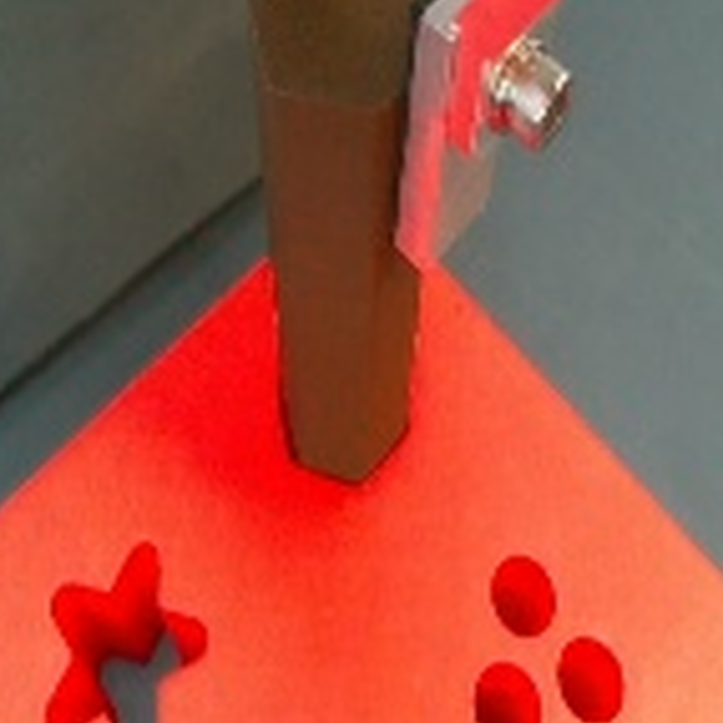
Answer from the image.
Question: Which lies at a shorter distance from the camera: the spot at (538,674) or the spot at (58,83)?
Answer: The spot at (538,674).

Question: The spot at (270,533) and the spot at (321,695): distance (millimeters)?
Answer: 31 mm.

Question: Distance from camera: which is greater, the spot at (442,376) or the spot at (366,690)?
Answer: The spot at (442,376).

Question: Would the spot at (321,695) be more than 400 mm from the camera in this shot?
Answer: No.

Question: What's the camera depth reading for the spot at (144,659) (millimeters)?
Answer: 223 mm.

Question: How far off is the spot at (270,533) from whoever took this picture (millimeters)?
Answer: 195 mm.

